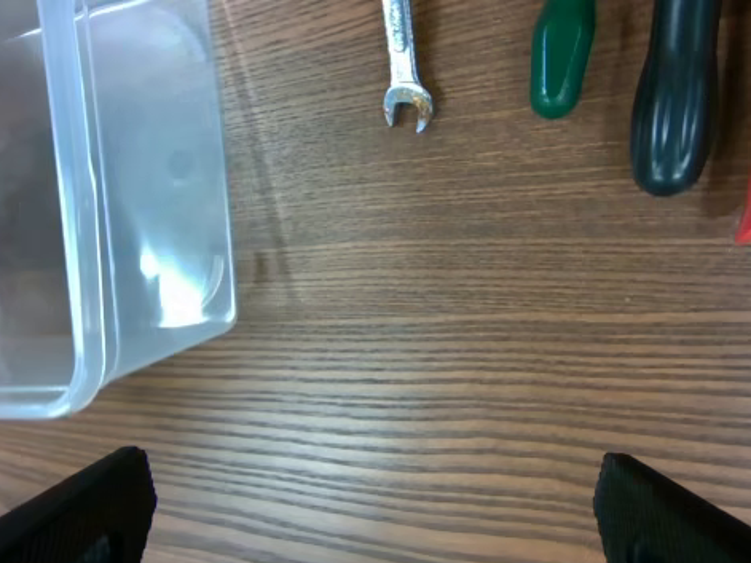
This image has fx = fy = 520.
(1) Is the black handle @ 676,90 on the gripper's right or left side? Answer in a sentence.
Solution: Relative to my fingers, the black handle @ 676,90 is on my right.
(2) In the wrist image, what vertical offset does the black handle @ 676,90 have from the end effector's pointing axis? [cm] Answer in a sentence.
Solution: In the gripper's frame, the black handle @ 676,90 sits relative to its pointing line, up or down, at 6.1 centimetres up.
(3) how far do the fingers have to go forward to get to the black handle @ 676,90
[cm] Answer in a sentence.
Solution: The forward offset of the black handle @ 676,90 from the gripper's fingertips along the gripper's pointing direction is 9.2 centimetres.
